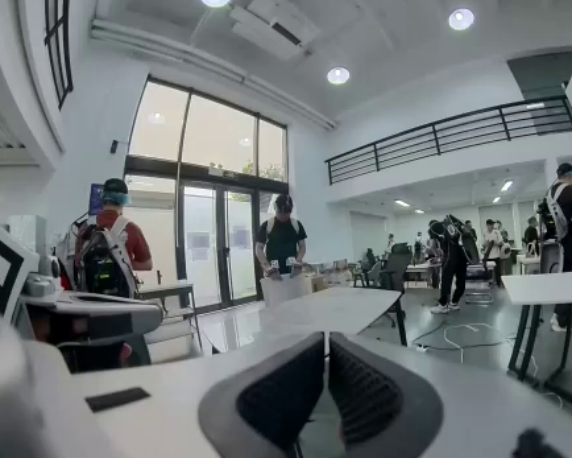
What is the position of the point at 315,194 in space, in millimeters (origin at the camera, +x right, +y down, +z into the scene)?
(813, -966, 5489)

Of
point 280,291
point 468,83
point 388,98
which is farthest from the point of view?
point 388,98

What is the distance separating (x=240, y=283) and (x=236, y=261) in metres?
0.45

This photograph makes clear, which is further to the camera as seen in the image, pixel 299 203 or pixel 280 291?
pixel 299 203

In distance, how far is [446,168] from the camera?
3206 millimetres

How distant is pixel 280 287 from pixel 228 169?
3195 millimetres

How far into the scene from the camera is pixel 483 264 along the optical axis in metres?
2.21

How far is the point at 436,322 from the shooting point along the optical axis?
75.62 inches

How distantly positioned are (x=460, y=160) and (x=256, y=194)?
4.50m

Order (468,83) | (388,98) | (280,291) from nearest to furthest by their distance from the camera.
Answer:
(280,291) < (468,83) < (388,98)

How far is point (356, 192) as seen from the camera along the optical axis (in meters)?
5.01

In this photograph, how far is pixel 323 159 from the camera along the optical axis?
5877 millimetres

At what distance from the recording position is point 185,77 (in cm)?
356.8

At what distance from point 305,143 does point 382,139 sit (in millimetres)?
2168

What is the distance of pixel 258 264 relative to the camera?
4.41 metres

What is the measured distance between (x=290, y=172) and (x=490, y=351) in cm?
523.2

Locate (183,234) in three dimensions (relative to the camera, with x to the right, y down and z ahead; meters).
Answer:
(-1.898, 0.087, 3.619)

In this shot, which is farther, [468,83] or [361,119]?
[361,119]

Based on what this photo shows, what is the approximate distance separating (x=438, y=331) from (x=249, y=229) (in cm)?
390.9

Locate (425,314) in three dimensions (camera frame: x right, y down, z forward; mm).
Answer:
(1944, 1242, 2247)

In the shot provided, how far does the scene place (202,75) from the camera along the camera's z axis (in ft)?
12.15

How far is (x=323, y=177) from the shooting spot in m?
5.78

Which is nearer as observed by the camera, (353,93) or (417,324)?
(417,324)
